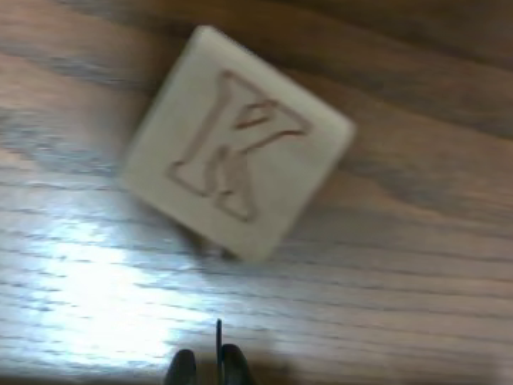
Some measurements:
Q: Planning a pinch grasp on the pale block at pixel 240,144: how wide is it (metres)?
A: ~0.030 metres
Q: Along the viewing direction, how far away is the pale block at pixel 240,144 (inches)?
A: ~3.0 inches
